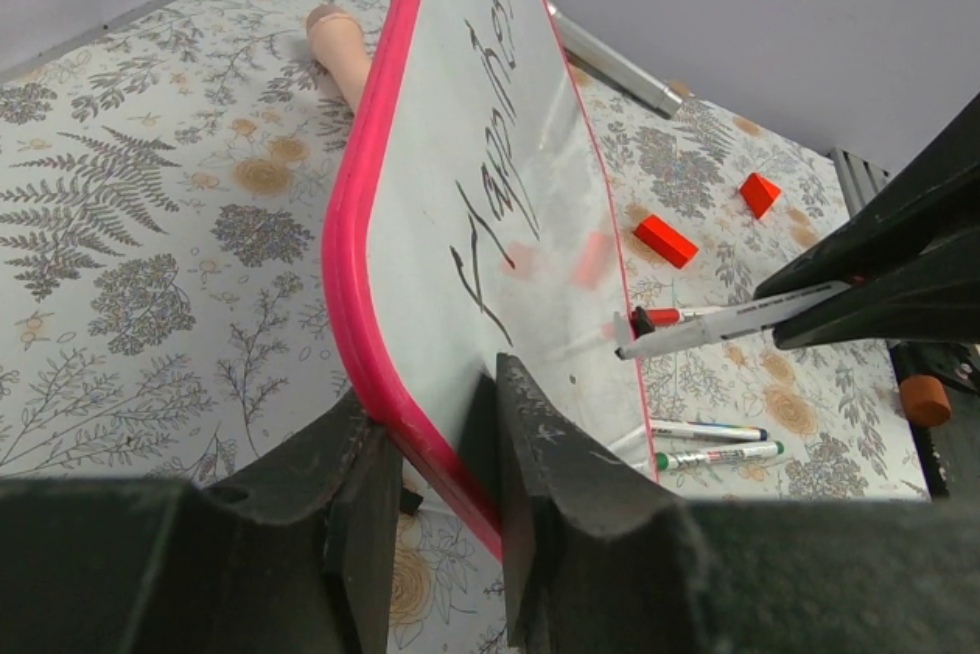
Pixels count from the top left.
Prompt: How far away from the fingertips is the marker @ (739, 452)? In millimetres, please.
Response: 342

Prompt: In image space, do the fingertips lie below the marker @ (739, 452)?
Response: no

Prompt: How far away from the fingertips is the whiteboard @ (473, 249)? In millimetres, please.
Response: 33

